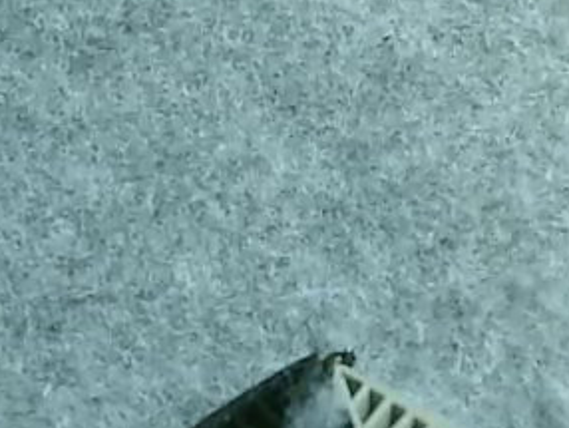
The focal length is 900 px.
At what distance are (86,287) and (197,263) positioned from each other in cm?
2.3

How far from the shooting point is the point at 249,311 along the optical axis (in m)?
0.18

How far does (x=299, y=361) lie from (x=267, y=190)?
0.117 ft

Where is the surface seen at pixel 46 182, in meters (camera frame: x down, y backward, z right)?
(-0.006, -0.189, -0.048)

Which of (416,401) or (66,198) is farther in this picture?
(66,198)

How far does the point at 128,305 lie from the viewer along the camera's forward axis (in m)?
0.18

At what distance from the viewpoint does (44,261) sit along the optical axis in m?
0.18

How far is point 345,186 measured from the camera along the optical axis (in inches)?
7.04

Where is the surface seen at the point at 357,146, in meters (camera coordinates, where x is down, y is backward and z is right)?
(-0.014, -0.181, 0.015)

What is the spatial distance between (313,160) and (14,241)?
0.06 meters

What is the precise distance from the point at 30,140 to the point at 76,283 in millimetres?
32

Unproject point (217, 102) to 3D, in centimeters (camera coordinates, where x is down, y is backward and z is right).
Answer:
(-2.3, -18.7, -1.3)

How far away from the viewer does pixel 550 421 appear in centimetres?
16.2

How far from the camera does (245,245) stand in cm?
17.9

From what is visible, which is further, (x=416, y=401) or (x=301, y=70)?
(x=301, y=70)

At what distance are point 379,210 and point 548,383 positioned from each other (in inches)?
1.83

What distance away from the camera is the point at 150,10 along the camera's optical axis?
195 millimetres

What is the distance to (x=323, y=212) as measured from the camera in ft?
0.58

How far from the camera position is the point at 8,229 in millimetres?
187
